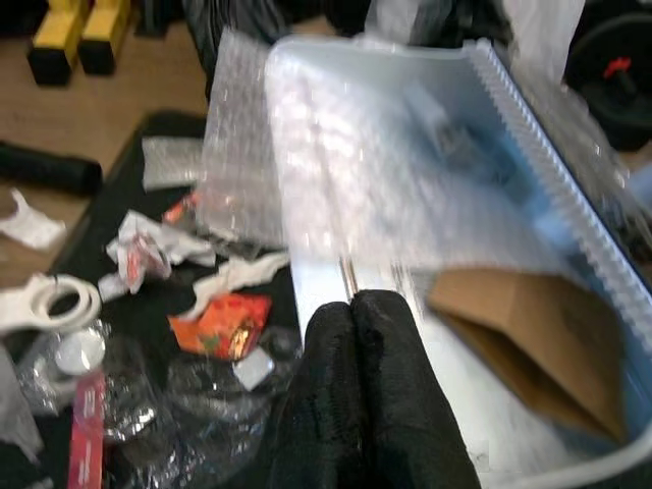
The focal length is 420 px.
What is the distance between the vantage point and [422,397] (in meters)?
0.062

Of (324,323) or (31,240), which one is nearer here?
(324,323)

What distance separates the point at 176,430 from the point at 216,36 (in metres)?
0.452

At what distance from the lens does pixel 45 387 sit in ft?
1.286

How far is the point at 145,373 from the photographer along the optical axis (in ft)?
1.333

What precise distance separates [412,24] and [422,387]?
69.3 centimetres

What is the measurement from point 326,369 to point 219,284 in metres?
0.462

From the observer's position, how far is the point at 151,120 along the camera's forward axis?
71.8cm

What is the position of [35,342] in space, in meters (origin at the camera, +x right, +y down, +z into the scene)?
(-0.303, 0.101, 0.419)

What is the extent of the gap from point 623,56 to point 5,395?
1252 millimetres

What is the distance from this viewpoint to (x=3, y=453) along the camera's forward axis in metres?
0.362

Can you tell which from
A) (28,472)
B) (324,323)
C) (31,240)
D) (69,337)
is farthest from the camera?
(31,240)

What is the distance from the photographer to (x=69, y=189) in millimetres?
564

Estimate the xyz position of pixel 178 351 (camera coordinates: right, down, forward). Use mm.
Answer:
(-165, 117, 445)

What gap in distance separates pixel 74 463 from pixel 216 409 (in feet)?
0.399

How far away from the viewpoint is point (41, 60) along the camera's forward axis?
0.721m

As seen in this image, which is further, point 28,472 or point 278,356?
point 278,356

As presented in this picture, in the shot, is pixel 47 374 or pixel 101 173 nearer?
pixel 47 374

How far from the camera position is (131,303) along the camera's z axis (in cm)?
47.6

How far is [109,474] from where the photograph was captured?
1.170 feet

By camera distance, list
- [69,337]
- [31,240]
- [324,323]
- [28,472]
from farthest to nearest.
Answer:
1. [31,240]
2. [69,337]
3. [28,472]
4. [324,323]

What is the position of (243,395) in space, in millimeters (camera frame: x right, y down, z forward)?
(-91, 157, 425)

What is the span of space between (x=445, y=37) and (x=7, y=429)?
2.566 feet
